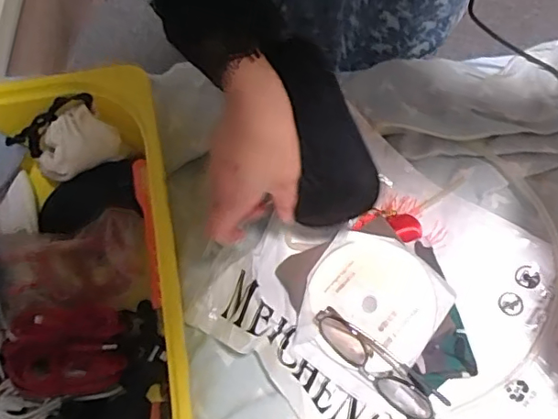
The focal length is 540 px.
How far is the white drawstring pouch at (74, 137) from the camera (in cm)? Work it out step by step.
Opposite edges: (43, 175), (110, 125)
True size ≈ 8.2 cm
Size in the image = √((110 - 43)² + (175 - 125)²) = 84 px
Depth = focal length · true size / size in the image = 540 · 8.2 / 84 = 52.7 cm
